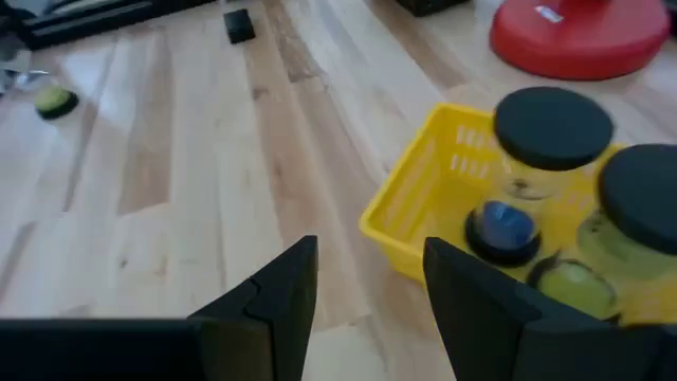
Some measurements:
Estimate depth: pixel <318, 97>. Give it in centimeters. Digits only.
34.8
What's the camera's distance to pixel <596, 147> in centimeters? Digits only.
13.2
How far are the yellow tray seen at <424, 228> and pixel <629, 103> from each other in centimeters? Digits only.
21.2
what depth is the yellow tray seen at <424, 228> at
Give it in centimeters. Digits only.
23.7
